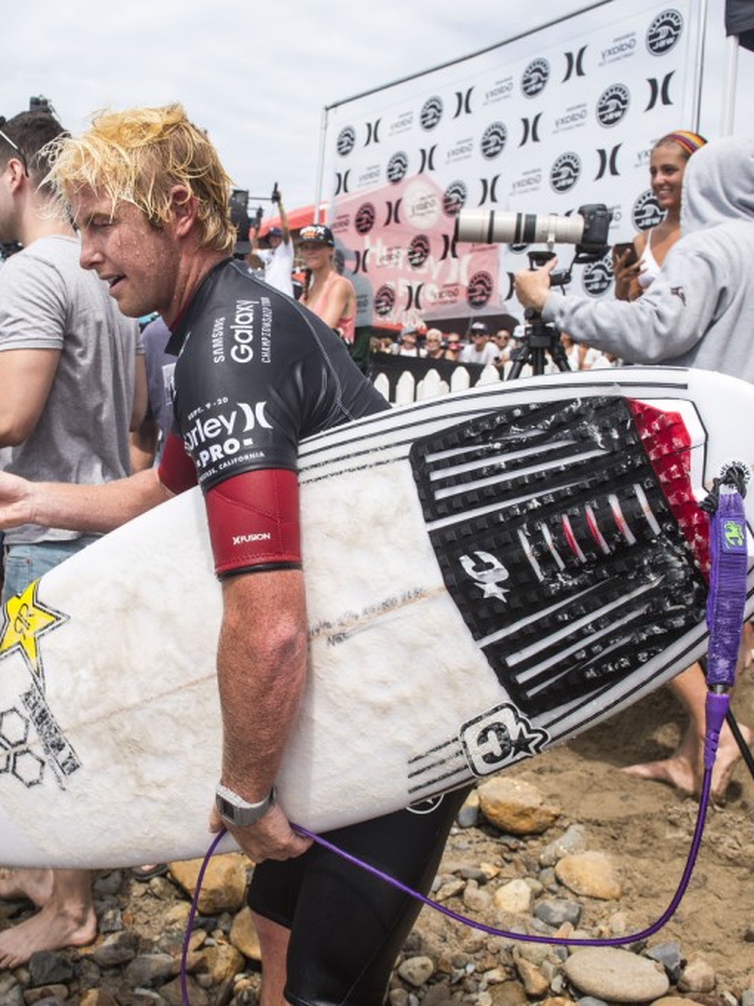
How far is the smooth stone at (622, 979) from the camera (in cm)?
243.8
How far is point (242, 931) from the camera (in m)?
2.69
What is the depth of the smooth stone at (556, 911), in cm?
273.6
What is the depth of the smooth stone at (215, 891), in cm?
289.6
